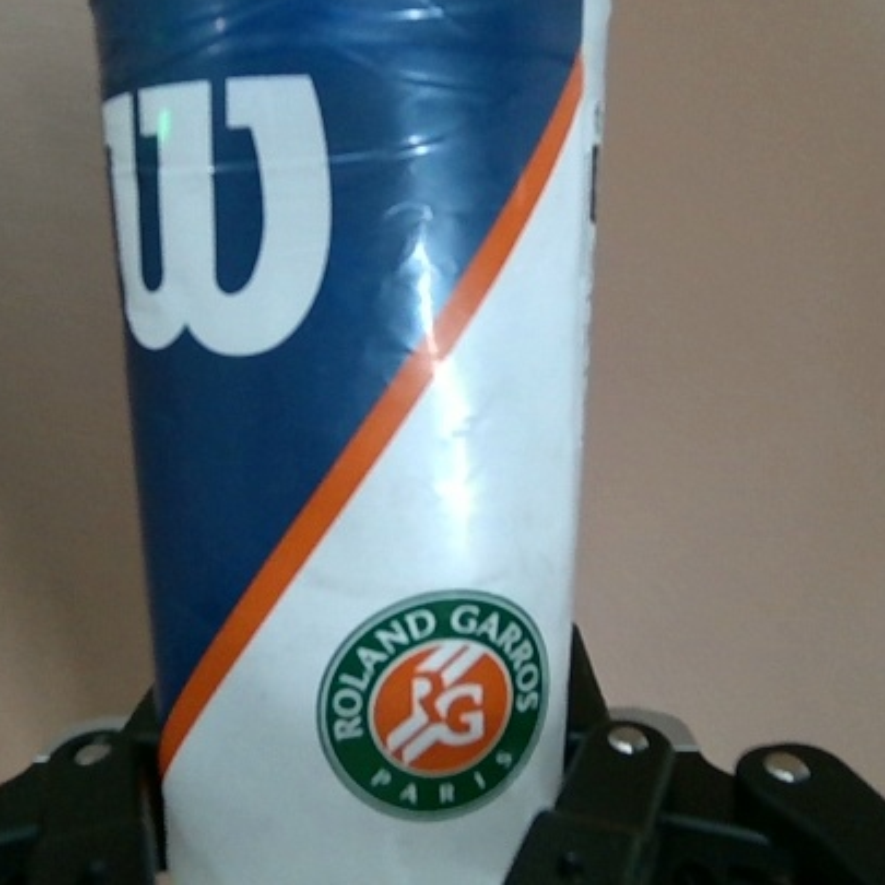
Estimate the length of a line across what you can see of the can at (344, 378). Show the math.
Real size ≈ 5.4 cm
Edge pixels: (130, 378), (584, 378)
Apparent size = 584 - 130 = 454 px
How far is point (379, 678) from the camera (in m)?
0.094
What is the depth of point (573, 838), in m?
0.090
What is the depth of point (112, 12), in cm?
9.2
